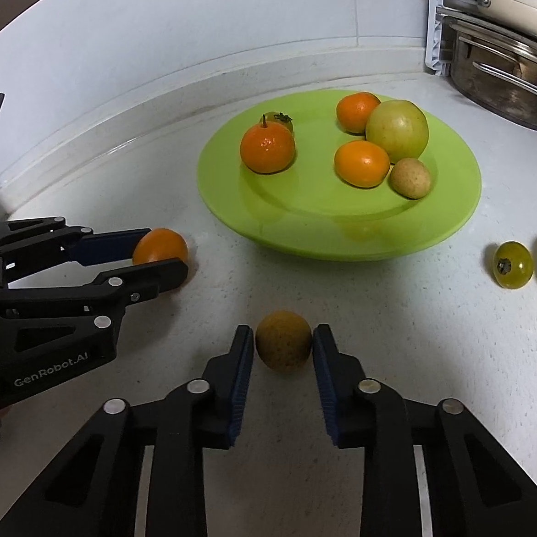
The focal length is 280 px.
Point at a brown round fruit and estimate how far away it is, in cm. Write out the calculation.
Location: (282, 333)
Edge pixels: (283, 310), (283, 372)
Span in pixels = 372 - 310 = 62 px
Actual span ≈ 2.7 cm
Depth = focal length * actual span / span in pixels = 280 * 2.7 / 62 = 12.2 cm
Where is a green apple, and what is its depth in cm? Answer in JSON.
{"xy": [397, 126], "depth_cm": 17.1}
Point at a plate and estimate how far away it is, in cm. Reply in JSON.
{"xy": [302, 211], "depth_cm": 17.9}
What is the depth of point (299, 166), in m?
0.208
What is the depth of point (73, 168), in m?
0.289
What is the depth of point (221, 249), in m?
0.177
